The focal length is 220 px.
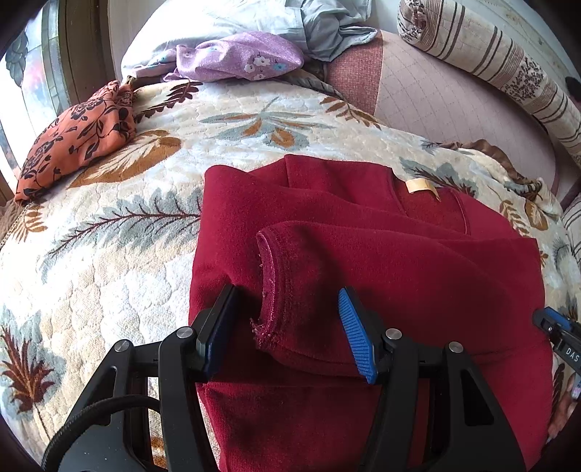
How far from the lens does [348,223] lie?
153 mm

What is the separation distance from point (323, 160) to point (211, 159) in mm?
112

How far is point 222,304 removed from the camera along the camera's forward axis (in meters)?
0.09

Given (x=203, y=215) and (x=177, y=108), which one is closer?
(x=203, y=215)

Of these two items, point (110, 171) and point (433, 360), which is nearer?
point (433, 360)

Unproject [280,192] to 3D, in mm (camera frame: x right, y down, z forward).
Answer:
(-4, -30, 147)

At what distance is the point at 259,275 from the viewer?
0.11 meters

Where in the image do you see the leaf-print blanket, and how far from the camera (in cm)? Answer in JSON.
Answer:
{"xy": [109, 254], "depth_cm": 13.8}

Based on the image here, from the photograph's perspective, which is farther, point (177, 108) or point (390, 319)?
point (177, 108)

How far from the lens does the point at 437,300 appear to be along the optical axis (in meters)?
0.12

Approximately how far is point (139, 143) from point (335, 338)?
0.30m

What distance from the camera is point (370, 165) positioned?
20.9cm

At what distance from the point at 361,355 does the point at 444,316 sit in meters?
0.08

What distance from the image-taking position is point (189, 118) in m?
0.27

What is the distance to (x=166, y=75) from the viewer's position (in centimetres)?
31.5

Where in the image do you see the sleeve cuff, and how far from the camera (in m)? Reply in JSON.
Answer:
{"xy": [272, 287], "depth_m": 0.099}

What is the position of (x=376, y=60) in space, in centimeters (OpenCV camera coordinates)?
(16.6, -32.9, 29.4)

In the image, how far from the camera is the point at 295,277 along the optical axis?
0.11 m

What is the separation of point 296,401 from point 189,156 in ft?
0.78
